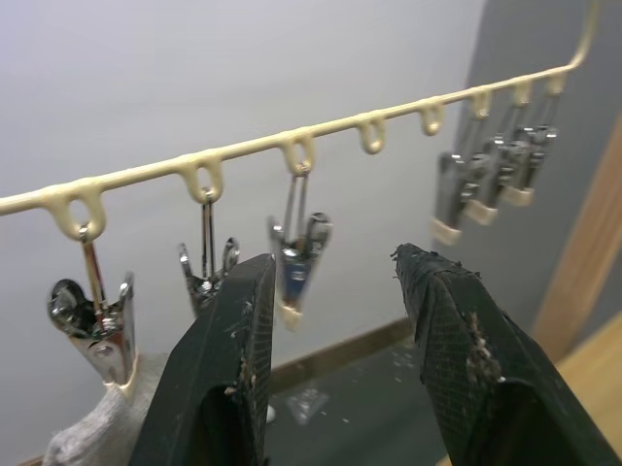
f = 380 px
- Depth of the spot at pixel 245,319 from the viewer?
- About 0.070 m from the camera.
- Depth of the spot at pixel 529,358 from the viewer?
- About 0.062 m from the camera.
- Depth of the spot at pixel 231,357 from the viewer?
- About 0.063 m from the camera.
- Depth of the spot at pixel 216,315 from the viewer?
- About 0.071 m from the camera.
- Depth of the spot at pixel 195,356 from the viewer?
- About 0.064 m from the camera.
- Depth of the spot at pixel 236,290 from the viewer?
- About 0.077 m from the camera.
